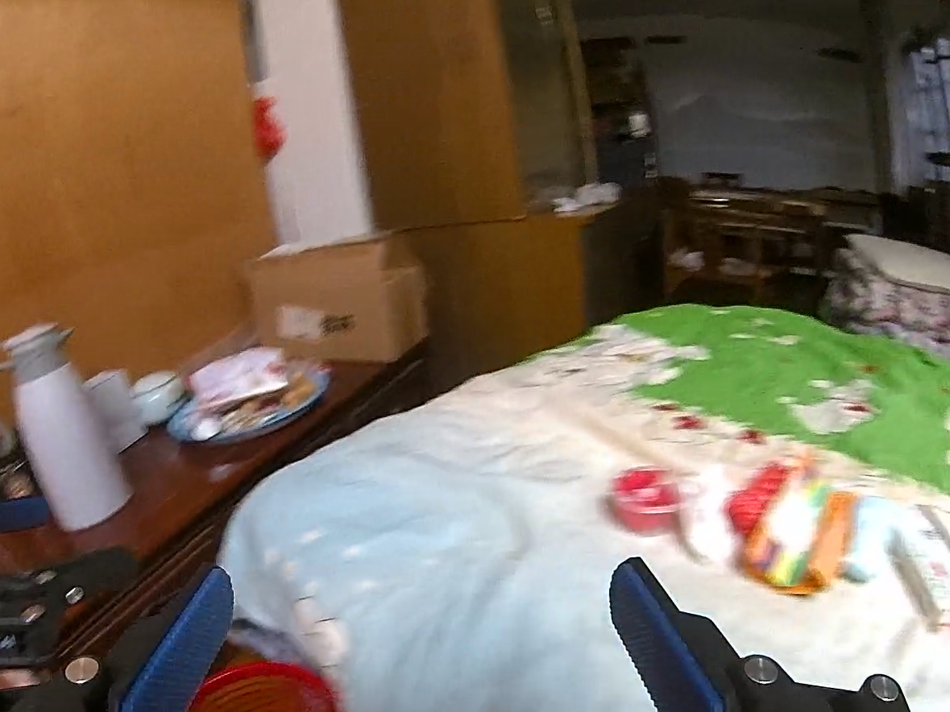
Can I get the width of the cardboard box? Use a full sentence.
The span of the cardboard box from edge to edge is 10 inches.
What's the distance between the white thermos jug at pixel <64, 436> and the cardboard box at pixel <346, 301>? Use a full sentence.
The distance of the white thermos jug at pixel <64, 436> from the cardboard box at pixel <346, 301> is about 26 inches.
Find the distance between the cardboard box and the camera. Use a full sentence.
Looking through the camera, the cardboard box is about 42 inches away.
